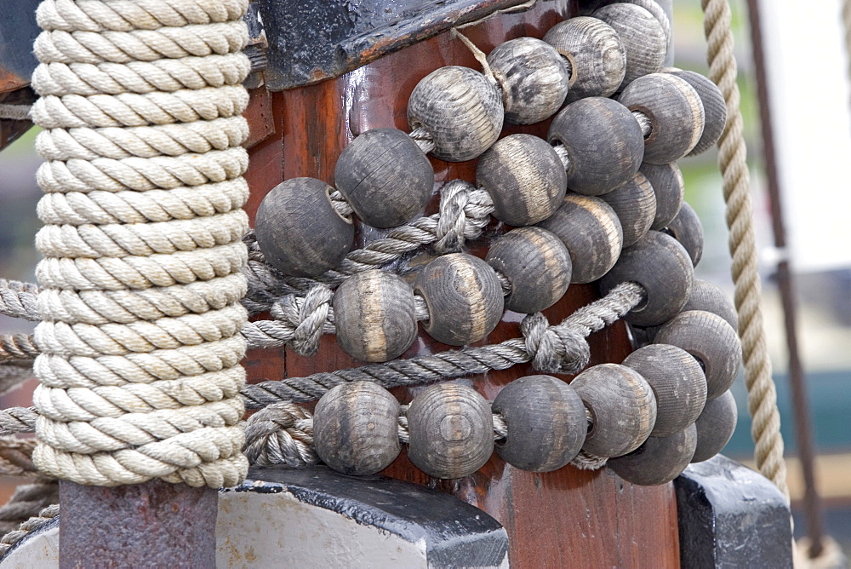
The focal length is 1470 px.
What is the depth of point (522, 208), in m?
1.008
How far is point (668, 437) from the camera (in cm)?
107.4
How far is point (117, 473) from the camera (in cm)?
87.2
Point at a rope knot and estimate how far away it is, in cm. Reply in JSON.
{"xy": [280, 436], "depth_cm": 101.3}
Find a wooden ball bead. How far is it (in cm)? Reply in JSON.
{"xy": [385, 177], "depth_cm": 96.7}
